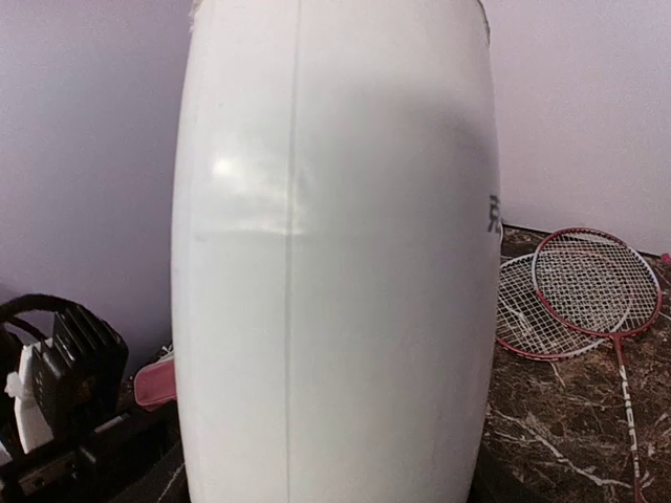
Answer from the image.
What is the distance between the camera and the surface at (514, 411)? around 0.329 m
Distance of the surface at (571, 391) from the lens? around 0.317 m
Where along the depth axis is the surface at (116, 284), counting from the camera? around 0.562 m
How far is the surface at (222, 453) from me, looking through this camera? around 0.052 m
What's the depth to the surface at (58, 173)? around 0.454 m
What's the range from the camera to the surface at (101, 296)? around 0.544 m
